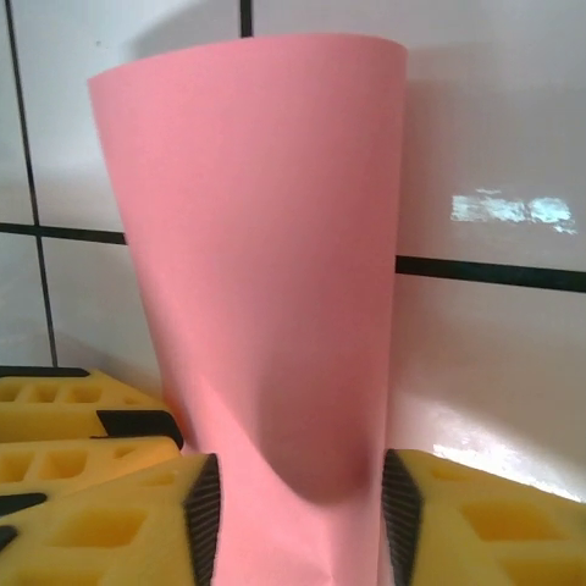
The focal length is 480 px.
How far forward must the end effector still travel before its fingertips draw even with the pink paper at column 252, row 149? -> 14 millimetres from the fingertips.
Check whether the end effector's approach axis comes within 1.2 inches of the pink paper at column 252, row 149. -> nope
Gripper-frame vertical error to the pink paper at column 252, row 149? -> Shift 59 millimetres up.
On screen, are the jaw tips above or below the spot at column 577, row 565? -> The jaw tips appear above the spot at column 577, row 565 in the picture.
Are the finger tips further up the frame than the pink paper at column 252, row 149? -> Nope.
